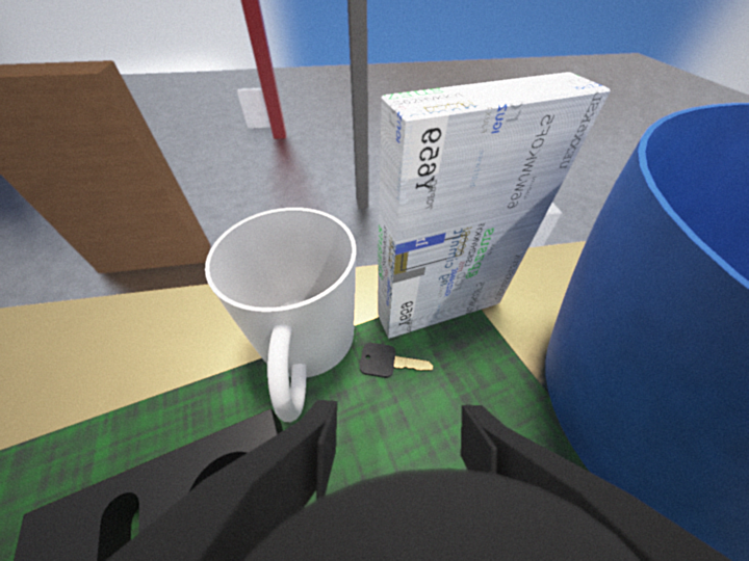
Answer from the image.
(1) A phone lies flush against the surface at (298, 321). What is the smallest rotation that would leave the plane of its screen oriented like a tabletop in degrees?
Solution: 88 deg.
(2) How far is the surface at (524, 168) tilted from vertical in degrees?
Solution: 0 deg.
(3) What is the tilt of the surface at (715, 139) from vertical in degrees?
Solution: 3 deg.
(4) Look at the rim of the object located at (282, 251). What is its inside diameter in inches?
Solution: 3 inches.
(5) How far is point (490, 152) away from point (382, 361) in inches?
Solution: 6 inches.
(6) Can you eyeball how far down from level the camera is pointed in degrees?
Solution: 49 deg.
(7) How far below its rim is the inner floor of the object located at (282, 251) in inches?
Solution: 4 inches.
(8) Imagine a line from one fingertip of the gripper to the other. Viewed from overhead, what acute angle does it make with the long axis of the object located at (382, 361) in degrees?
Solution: 8 deg.
